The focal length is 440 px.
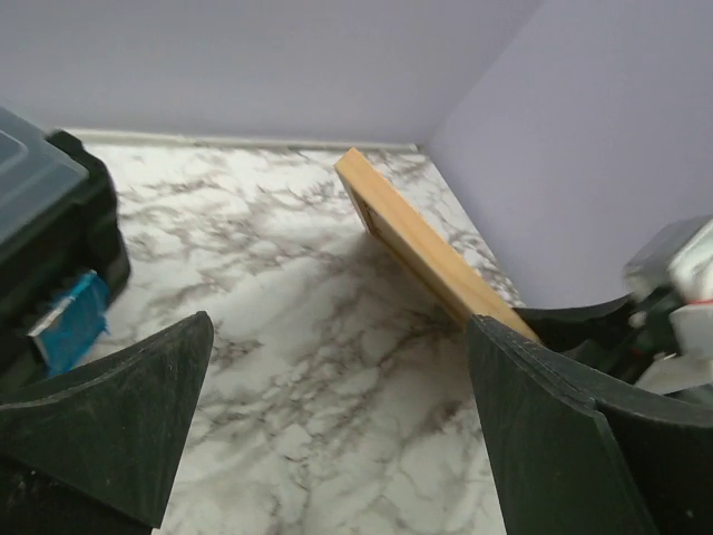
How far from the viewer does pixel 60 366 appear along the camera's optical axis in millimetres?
336

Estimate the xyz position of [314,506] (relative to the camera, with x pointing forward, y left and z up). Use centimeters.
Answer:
(46.1, 4.8, -24.9)

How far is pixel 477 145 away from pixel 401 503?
2.325 ft

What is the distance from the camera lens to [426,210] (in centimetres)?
87.1

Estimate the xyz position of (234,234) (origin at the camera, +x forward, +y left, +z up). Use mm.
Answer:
(603, 173, 53)

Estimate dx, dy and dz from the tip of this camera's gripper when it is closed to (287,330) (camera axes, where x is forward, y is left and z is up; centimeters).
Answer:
(41.3, 8.6, -5.5)

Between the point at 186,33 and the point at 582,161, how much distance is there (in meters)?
0.663

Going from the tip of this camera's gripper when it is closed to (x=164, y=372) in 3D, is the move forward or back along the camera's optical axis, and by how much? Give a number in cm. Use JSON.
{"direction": "back", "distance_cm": 3.8}

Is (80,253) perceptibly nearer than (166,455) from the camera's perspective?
No

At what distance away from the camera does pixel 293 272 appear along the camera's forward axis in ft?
2.030

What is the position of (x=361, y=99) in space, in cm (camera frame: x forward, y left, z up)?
(78.7, -0.4, 31.3)

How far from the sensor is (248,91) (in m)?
0.654

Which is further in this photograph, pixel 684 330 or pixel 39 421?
pixel 684 330

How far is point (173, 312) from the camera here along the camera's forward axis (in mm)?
500

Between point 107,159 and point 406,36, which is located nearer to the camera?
point 107,159

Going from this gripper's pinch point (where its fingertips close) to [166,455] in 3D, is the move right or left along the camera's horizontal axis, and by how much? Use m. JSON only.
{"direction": "left", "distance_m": 0.044}

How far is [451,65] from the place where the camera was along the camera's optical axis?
818 millimetres

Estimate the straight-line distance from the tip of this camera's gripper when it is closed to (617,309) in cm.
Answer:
16.8

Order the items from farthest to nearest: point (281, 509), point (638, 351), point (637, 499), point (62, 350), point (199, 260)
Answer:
point (199, 260)
point (281, 509)
point (62, 350)
point (638, 351)
point (637, 499)

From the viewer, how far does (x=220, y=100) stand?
64.3 centimetres

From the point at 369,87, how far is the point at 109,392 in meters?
0.769

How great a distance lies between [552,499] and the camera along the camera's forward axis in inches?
3.42

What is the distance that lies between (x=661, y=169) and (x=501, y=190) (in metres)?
0.281

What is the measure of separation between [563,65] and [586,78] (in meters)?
0.051

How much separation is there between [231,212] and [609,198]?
2.067 feet

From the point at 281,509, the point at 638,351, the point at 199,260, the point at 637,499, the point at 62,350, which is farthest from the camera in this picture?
the point at 199,260

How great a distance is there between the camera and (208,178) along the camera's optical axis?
635 millimetres
